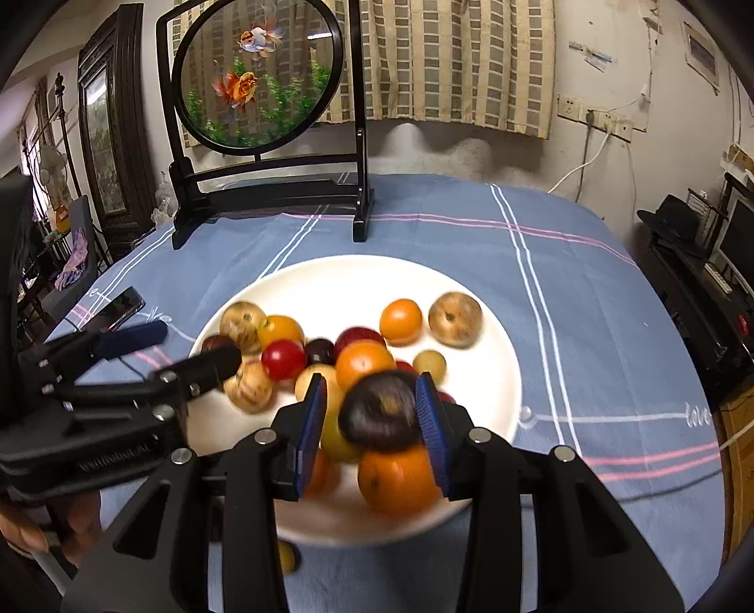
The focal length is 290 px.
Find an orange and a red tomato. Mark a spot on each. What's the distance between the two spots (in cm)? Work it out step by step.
Orange: pixel (396, 484), depth ≈ 12.1 cm
Red tomato: pixel (283, 358), depth ≈ 18.4 cm
Gap in the image plane ≈ 8.7 cm
Depth gap = 18.4 − 12.1 = 6.3 cm
Straight-line distance = √(gap in the image plane² + depth gap²) = √(8.7² + 6.3²) = 10.7 cm
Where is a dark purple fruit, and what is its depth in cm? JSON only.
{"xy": [378, 411], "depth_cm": 12.7}
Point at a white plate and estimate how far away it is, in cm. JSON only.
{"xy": [328, 294], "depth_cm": 28.3}
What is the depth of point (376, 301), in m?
0.277
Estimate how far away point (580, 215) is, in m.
0.415
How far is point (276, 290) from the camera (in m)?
0.275
